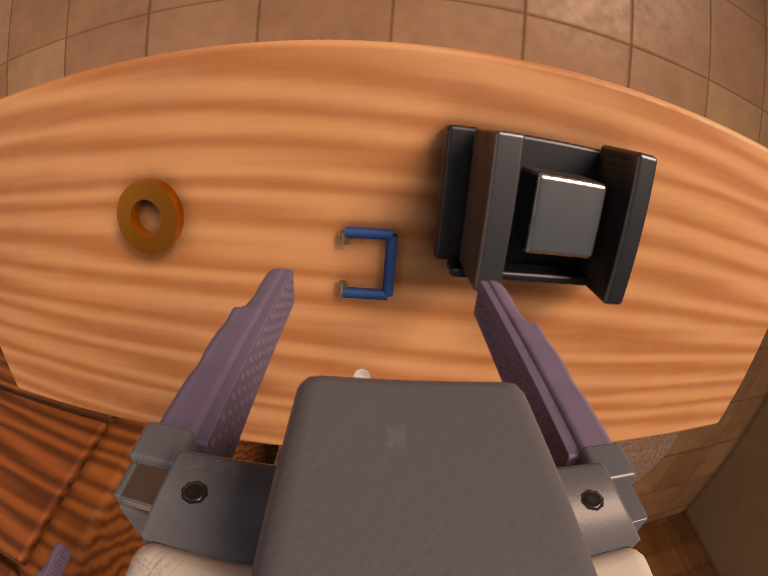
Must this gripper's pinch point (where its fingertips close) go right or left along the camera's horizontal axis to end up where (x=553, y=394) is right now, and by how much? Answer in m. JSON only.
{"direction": "right", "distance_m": 0.045}

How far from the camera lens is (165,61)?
25.5 cm

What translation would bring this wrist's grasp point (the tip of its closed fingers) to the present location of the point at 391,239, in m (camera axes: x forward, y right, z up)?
(0.149, 0.005, 0.042)

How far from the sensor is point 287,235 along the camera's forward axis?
326 millimetres

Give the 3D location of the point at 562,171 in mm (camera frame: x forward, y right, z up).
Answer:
(280, 145, 94)

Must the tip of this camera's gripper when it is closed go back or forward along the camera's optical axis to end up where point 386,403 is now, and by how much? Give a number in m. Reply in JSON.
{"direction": "back", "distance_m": 0.123}

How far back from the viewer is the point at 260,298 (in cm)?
13.5

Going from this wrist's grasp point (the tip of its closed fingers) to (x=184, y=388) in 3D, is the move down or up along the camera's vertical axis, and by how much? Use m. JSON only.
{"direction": "down", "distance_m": 0.024}

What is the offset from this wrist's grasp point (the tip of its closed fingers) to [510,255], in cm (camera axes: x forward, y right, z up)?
(14.3, 10.5, 2.9)

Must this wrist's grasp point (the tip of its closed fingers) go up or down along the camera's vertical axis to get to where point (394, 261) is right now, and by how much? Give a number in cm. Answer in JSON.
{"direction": "up", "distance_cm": 2.4}

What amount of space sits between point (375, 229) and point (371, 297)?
0.06m

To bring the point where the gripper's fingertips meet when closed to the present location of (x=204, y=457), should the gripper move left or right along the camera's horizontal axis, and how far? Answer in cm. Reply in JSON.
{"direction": "left", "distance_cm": 3.2}

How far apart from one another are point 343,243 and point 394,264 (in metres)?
0.05

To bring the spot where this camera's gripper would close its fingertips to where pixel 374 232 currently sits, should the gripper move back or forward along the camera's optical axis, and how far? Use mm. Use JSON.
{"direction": "forward", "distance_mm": 147}

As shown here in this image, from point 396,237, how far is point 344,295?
0.229 feet

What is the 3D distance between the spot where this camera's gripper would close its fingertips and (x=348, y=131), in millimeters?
177

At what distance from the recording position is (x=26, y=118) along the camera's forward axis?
0.26 meters

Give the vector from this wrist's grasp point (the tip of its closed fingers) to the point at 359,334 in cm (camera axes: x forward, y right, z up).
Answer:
(20.0, -2.4, -4.3)

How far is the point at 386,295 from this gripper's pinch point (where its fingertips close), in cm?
17.1

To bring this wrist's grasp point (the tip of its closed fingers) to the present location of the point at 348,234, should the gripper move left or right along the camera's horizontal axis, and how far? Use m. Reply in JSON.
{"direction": "left", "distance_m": 0.030}
